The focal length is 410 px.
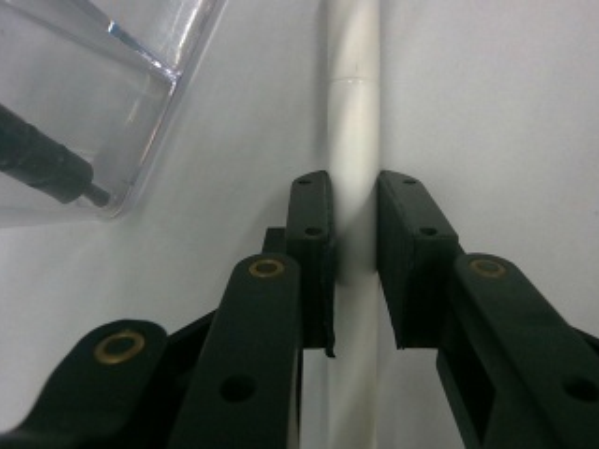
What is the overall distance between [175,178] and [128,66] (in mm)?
32

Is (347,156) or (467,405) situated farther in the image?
(347,156)

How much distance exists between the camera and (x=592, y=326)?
10.6cm

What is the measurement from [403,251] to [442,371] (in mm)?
25

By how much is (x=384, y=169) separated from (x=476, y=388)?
2.26 inches

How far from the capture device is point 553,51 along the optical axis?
0.102 meters

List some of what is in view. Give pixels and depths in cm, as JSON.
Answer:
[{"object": "white marker", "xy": [352, 120], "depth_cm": 8.7}]

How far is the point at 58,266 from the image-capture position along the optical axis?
117 mm

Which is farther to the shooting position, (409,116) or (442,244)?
(409,116)

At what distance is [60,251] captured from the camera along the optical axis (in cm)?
11.6

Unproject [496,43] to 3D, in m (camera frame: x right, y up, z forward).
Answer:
(0.052, 0.048, 0.103)

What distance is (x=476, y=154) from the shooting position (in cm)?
10.5

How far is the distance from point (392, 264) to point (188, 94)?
71mm

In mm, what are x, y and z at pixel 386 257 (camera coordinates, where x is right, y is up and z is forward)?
(19, -7, 88)

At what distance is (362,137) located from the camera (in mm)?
88

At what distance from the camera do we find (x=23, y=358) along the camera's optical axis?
4.69 inches

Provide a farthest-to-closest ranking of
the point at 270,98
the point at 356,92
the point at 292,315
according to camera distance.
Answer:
the point at 270,98, the point at 356,92, the point at 292,315

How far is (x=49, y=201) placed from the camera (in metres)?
0.116
